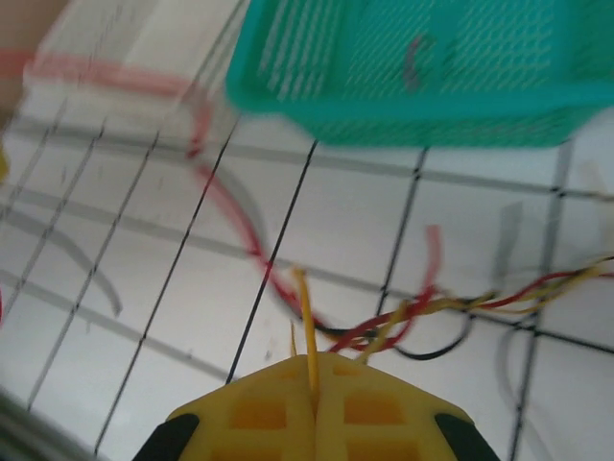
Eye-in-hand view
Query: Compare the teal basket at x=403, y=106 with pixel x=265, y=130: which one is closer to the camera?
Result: the teal basket at x=403, y=106
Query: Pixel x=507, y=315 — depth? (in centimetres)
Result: 25.0 cm
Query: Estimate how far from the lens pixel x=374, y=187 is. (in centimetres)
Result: 31.7 cm
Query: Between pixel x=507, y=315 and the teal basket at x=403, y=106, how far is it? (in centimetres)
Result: 15.3 cm
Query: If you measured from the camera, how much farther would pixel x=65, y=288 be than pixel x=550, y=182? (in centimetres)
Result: 13.2 cm
